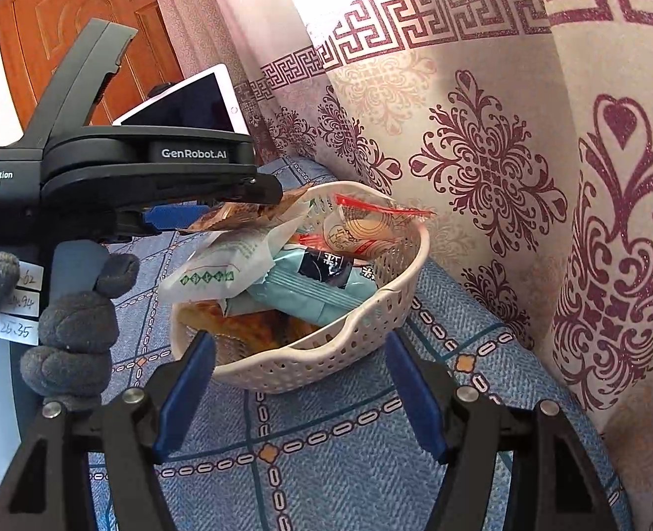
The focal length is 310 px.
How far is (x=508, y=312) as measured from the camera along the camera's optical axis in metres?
0.246

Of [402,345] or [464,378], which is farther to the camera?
[464,378]

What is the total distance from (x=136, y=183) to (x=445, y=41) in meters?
0.201

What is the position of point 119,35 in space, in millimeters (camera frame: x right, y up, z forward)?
(-95, 109, 87)

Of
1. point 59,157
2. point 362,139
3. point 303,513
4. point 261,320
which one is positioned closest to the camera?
point 59,157

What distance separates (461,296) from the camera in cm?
19.6

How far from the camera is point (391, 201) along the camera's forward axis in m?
0.201

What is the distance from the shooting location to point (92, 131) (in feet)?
0.234

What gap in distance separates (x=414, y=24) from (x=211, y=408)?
12.42 inches

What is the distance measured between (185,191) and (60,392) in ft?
0.335

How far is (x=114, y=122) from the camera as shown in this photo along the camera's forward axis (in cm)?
39.9

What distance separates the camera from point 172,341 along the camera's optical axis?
159 millimetres

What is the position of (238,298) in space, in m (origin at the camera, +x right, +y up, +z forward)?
(-0.050, -0.019, 0.167)

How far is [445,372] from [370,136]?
21.2 centimetres

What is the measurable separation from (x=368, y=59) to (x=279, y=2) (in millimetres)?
278

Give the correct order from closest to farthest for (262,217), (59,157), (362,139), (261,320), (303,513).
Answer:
(59,157)
(303,513)
(262,217)
(261,320)
(362,139)

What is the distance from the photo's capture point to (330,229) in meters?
0.175

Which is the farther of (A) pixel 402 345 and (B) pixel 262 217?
(B) pixel 262 217

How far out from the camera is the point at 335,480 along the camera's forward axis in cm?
13.4

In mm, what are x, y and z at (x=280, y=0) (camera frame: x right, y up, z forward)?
(-57, 385, 315)

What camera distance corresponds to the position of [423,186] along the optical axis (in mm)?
247

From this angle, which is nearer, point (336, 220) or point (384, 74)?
point (336, 220)

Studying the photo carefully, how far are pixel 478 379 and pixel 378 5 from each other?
25.5 cm
